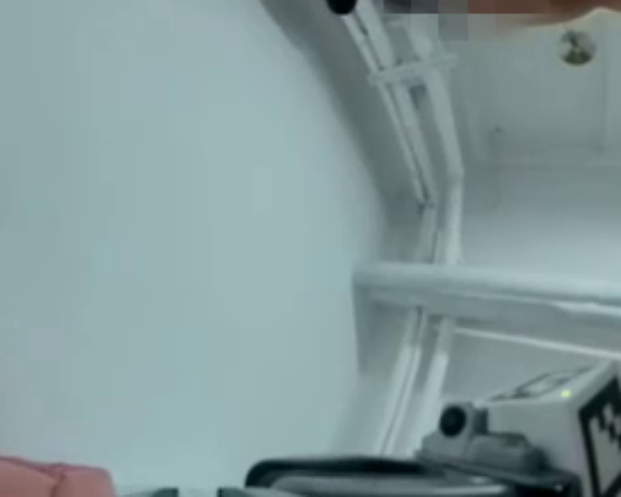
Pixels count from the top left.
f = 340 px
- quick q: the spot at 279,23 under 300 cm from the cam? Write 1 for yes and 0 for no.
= 1
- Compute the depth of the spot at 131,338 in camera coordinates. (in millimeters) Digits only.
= 912
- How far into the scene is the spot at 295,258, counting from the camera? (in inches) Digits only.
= 67.0
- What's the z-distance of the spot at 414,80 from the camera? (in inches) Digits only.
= 75.6
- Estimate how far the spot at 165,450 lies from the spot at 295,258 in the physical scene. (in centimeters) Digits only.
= 105.0
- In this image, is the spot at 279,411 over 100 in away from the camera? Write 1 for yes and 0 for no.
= 0
